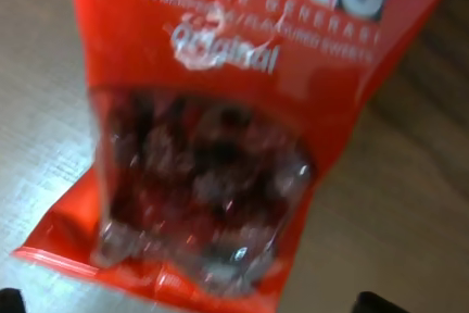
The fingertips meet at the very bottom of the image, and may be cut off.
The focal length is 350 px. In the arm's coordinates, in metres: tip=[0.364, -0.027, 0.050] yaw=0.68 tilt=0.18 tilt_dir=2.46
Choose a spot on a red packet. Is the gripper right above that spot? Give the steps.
Red packet: pixel (164, 222)
Spot straight below the gripper: (188, 223)
Error right in the image ≈ -0.007 m
Error up in the image ≈ 0.016 m
Image right, in the arm's axes = (cos(yaw), sin(yaw)) = (cos(0.68), sin(0.68)) = (0.778, 0.629)
Image up, in the arm's axes = (-sin(yaw), cos(yaw)) = (-0.629, 0.778)
Move = error right × image right + error up × image up = -0.007 × (0.778, 0.629) + 0.016 × (-0.629, 0.778) = (-0.016, 0.008) m
Goal = tip + move = (0.364, -0.027) + (-0.016, 0.008) = (0.348, -0.019) m
Distance to move = √((-0.016)² + 0.008²) = 0.018 m
Lined up (within 0.02 m)? 0.018 < 0.02, so yes
